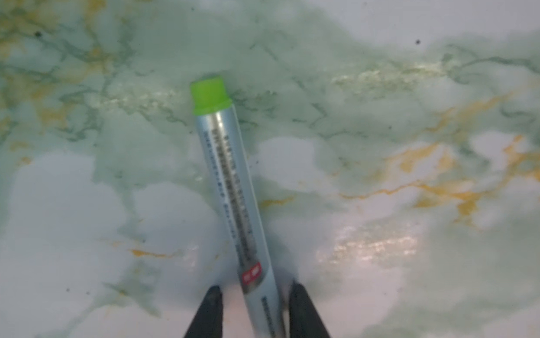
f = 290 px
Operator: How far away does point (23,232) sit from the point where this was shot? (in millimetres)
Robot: 90
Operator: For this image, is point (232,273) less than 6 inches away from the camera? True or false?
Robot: true
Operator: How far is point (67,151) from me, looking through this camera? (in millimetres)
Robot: 82
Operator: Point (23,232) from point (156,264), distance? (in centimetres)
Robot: 4.3
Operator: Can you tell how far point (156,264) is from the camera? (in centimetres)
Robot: 9.6
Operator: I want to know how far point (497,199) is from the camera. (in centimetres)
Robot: 9.3
